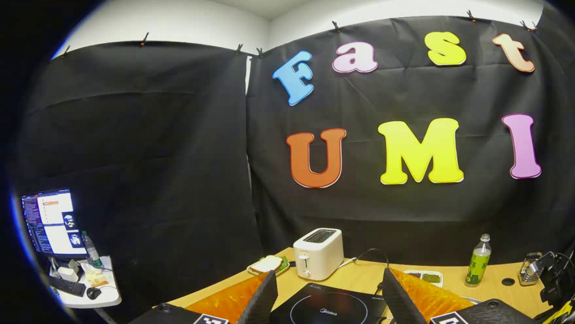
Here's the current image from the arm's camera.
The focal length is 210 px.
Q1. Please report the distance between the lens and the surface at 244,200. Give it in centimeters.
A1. 113.3 cm

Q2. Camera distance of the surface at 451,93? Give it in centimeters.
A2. 61.7 cm

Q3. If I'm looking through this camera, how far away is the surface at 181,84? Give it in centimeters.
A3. 99.0 cm

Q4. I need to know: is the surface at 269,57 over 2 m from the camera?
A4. no

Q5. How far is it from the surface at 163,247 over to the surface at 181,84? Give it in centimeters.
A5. 94.9 cm

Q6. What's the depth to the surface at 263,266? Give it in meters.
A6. 0.696 m

